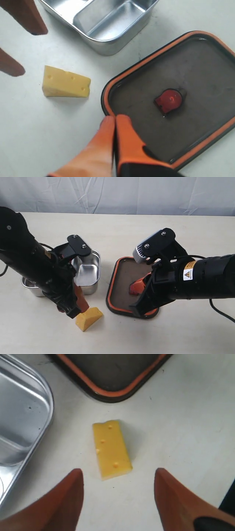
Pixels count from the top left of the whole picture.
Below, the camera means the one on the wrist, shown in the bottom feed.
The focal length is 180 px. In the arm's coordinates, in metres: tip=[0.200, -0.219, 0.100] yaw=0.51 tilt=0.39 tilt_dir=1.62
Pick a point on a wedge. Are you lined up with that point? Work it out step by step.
Wedge: at (111, 449)
Going straight down, the gripper lands at: (107, 465)
Gap right in the image ≈ 0.006 m
Gap up in the image ≈ 0.015 m
Image right, in the arm's axes = (cos(yaw), sin(yaw)) = (cos(0.51), sin(0.51)) = (0.873, 0.488)
Image up, in the arm's axes = (-sin(yaw), cos(yaw)) = (-0.488, 0.873)
Move = gap right × image right + gap up × image up = 0.006 × (0.873, 0.488) + 0.015 × (-0.488, 0.873) = (-0.002, 0.016) m
New position = tip + move = (0.200, -0.219) + (-0.002, 0.016) = (0.198, -0.203) m
Distance to move = √((-0.002)² + 0.016²) = 0.016 m
Lined up (within 0.02 m)? 0.016 < 0.02, so yes
